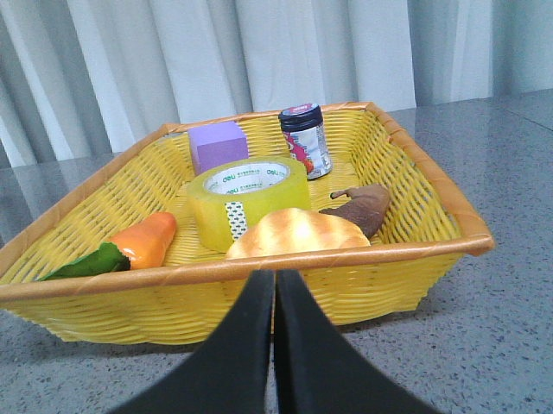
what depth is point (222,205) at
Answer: about 34.3cm
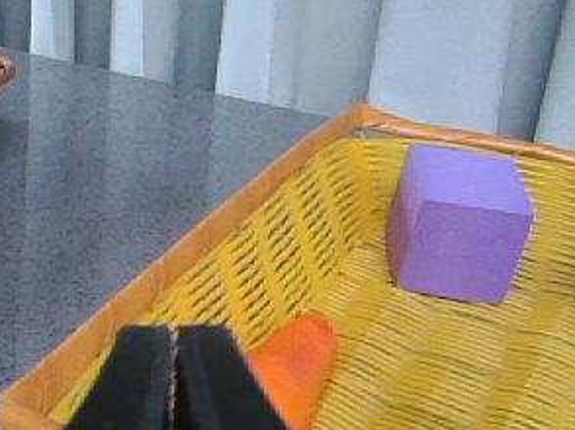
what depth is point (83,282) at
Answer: about 51.3cm
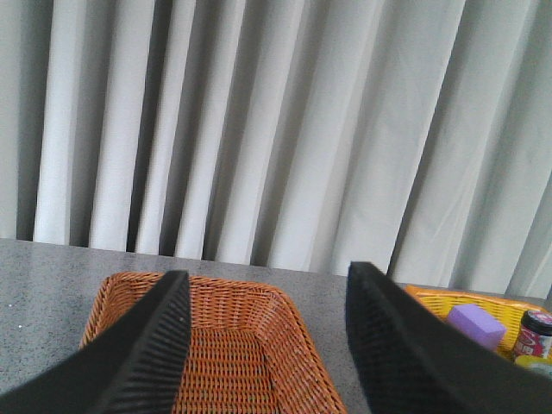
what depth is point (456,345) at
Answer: about 7.5cm
